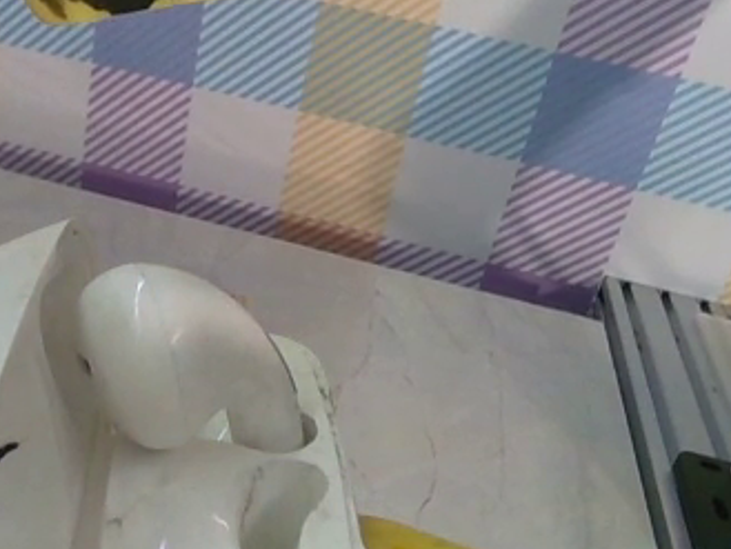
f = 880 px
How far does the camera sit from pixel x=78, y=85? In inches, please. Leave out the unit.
27.6

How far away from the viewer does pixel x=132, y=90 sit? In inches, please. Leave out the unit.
27.5

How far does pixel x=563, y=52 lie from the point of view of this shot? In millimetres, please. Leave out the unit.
651

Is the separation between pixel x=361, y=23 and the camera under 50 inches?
yes

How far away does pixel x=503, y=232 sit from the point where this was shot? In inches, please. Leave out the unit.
28.4

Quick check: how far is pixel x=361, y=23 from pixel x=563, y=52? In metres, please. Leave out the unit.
0.147

